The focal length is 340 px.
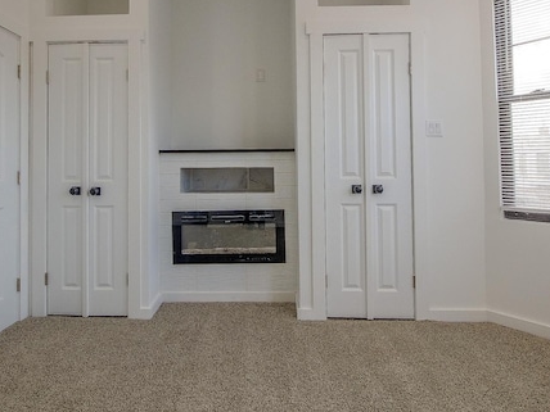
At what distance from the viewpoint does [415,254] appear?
2.52 metres

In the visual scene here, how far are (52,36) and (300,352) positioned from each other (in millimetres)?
2723

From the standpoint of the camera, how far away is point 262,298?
109 inches

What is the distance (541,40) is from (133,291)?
3.17m

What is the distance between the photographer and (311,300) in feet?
8.22

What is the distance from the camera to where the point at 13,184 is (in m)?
2.18

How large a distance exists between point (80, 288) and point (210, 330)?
102 cm

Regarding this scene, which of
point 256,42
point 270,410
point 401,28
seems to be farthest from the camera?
point 256,42

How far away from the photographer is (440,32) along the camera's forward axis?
94.6 inches

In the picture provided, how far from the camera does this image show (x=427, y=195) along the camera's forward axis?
2488 mm

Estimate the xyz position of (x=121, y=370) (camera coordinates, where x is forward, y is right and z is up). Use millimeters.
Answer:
(1795, -816, -848)

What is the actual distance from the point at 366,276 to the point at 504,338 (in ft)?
2.76

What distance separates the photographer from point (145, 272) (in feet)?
7.94

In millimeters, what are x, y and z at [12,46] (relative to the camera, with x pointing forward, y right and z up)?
(2057, -1837, 1109)

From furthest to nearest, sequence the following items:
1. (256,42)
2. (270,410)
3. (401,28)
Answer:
(256,42), (401,28), (270,410)

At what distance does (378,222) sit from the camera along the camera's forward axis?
2485mm

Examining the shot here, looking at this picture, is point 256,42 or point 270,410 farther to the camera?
point 256,42

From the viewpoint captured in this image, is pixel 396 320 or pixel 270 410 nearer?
pixel 270 410

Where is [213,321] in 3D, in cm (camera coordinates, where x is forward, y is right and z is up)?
(241, -44, -78)

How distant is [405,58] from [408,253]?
137cm

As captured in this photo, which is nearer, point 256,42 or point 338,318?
point 338,318

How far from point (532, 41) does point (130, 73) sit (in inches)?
106

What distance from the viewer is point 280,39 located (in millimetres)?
3048
